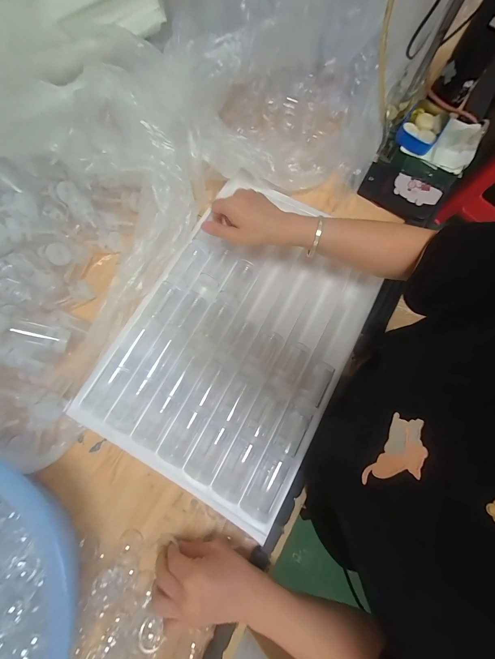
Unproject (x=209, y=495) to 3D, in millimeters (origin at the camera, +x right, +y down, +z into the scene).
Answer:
(-52, 227, 361)

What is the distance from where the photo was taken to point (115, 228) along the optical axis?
48.0 cm

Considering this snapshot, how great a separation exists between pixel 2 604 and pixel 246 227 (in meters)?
0.499

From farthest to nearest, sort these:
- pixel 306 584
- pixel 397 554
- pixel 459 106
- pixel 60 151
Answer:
pixel 306 584
pixel 459 106
pixel 60 151
pixel 397 554

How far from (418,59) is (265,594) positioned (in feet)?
2.610

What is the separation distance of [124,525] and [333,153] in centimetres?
69.2

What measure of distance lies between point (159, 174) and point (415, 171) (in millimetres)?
478

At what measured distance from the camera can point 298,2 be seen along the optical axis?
499 millimetres

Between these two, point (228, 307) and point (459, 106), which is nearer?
point (228, 307)

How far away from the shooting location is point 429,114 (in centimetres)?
50.5

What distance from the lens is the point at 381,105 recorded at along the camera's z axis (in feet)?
1.527

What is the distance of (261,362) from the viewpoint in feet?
1.297

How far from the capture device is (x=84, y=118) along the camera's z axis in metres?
0.352

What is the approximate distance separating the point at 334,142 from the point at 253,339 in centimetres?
42.1

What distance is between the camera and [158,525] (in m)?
0.367

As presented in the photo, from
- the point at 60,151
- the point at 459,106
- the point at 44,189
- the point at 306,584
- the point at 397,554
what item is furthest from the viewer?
the point at 306,584

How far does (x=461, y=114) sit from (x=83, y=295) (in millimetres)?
801

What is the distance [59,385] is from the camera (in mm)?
412

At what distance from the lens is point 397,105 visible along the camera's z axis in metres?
0.487

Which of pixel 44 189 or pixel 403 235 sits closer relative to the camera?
pixel 403 235

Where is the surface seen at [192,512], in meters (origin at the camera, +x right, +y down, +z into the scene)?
(-0.077, 0.258, 0.372)

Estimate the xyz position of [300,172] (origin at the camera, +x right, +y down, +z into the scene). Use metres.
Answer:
(0.098, -0.289, 0.488)
